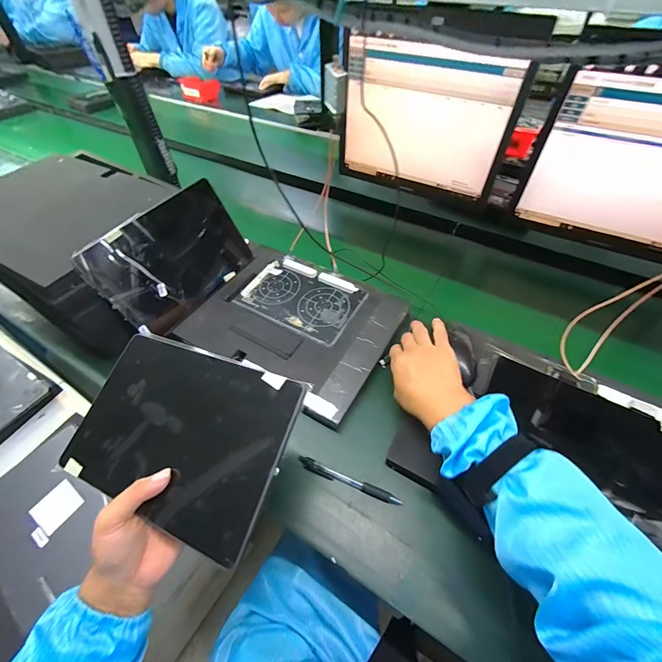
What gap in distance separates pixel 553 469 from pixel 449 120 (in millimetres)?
641

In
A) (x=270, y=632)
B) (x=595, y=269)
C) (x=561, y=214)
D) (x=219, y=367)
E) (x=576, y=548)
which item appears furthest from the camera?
(x=595, y=269)

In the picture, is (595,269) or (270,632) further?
(595,269)

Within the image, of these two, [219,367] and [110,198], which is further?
[110,198]

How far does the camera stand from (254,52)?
1.451m

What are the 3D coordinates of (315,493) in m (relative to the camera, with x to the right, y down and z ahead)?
(-0.019, 0.207, 0.414)

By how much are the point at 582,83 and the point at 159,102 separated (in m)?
1.686

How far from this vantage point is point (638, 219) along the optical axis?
1.947 ft

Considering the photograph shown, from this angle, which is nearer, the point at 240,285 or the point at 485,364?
the point at 485,364

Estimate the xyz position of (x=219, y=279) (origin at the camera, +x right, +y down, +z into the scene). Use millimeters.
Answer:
(-209, -97, 612)

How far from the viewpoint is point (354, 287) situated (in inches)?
23.26

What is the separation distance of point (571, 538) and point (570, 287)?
0.551 m

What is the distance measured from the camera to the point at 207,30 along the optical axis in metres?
1.513

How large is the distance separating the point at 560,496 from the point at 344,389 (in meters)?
0.276

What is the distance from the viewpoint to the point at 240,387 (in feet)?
1.127

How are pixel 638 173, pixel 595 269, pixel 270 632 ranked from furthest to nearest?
pixel 595 269 > pixel 638 173 > pixel 270 632

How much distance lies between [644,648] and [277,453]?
0.932 ft

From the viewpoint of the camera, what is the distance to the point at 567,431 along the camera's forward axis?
613mm

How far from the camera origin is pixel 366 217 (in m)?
0.990

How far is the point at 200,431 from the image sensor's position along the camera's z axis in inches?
13.16

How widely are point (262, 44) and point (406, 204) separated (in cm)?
109.6

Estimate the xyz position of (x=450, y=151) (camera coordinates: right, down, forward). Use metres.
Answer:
(0.247, -0.371, 0.674)

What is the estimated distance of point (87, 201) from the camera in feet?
1.994
